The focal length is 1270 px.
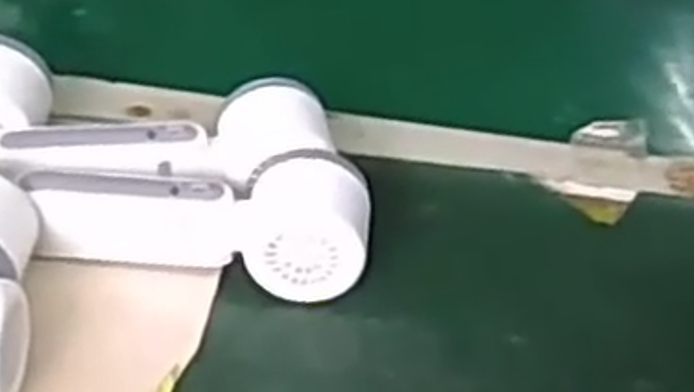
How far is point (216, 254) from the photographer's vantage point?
0.628m

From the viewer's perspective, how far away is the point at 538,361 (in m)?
0.604

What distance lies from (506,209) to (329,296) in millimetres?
118

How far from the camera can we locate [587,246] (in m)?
0.673

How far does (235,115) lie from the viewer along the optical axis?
0.668 m

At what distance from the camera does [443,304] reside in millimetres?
623

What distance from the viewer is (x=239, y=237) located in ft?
2.043

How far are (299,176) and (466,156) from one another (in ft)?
0.484

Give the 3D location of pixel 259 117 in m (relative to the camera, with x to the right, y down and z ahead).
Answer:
(-0.045, -0.040, 0.665)

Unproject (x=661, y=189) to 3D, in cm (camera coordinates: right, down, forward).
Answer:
(18.1, -0.4, 71.7)

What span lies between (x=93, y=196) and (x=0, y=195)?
0.042m

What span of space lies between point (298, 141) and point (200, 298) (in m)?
0.096

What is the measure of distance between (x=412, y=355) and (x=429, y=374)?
0.042 ft

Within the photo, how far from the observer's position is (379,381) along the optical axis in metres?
0.586

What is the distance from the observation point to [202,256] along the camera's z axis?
2.061 ft

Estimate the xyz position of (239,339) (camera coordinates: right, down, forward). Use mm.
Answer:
(-50, 67, 599)

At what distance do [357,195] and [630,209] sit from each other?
0.178m

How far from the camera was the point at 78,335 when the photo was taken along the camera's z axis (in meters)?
0.595
